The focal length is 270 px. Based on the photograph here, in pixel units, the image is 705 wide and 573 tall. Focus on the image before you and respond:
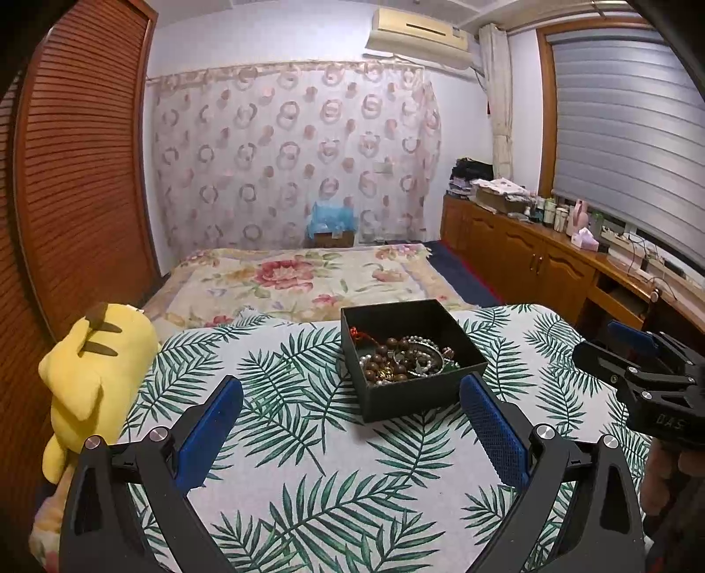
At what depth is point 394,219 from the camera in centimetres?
215.4

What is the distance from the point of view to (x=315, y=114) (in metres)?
1.664

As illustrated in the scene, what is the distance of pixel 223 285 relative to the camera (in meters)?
1.048

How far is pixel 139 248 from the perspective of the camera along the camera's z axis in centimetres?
90.9

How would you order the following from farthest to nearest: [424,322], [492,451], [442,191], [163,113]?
[442,191] > [163,113] > [424,322] > [492,451]

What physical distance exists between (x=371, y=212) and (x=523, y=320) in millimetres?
1867

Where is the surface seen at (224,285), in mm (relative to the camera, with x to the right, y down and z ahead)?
(-538, -61, 1050)

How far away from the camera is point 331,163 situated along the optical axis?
1883mm

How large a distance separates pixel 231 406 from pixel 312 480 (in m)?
0.144

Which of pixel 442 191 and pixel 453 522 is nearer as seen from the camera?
pixel 453 522

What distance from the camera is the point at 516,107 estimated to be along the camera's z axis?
4.814 feet

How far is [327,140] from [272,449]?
6.781 ft

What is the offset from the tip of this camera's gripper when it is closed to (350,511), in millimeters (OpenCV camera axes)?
(-1, 132, 36)

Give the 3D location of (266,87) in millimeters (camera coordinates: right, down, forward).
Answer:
(-631, -1568, 1463)

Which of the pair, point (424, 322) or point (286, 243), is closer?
point (424, 322)

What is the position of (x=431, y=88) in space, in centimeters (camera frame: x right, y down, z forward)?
(64.3, -173.6, 165.2)

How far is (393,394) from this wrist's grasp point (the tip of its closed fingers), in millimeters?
114

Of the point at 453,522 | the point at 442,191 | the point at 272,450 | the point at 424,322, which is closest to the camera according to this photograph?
the point at 453,522

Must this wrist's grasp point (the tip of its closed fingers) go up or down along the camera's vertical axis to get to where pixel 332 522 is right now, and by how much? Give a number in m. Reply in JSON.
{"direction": "down", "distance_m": 0.137}

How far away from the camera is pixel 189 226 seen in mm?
1827

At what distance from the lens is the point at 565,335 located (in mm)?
363

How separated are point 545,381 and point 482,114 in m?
2.499

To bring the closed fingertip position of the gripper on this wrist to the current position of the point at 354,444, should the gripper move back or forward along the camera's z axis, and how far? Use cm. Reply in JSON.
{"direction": "forward", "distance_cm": 9.4}

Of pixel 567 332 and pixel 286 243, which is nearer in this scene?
pixel 567 332

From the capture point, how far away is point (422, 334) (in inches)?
14.04

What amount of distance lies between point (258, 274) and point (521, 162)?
2055 mm

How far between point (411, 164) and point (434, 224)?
1.925ft
